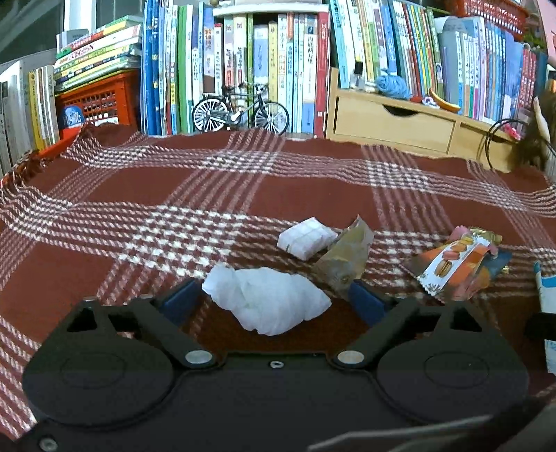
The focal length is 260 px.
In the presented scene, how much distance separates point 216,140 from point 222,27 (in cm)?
22.4

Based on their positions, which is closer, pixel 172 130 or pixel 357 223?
pixel 357 223

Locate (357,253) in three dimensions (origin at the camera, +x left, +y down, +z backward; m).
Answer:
(-0.054, 0.023, -0.166)

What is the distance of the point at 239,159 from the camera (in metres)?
0.32

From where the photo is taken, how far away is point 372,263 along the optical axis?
181 mm

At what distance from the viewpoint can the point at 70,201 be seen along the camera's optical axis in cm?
23.2

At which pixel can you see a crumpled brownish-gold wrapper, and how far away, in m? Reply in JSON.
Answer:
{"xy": [347, 257], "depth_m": 0.162}

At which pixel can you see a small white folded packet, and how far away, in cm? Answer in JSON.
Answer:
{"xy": [306, 238], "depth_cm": 18.3}

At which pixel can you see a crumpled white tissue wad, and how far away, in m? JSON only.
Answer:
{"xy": [267, 298], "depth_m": 0.121}

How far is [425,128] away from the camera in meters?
0.40

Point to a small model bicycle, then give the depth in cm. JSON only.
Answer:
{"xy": [240, 111], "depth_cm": 44.1}

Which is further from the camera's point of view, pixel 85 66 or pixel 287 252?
pixel 85 66

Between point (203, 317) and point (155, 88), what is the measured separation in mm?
441

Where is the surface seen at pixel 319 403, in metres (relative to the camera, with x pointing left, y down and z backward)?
(-0.009, 0.039, -0.044)

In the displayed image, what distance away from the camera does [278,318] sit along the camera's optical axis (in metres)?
0.12

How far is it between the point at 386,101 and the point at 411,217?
26.5cm

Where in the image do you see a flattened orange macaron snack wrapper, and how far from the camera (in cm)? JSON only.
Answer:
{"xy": [455, 264], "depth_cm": 14.4}

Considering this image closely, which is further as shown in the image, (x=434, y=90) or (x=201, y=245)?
(x=434, y=90)

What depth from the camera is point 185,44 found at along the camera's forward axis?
1.242ft

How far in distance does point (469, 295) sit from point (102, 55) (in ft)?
2.10

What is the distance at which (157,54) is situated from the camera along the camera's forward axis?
14.43 inches

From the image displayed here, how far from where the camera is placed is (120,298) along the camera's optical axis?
5.59 inches
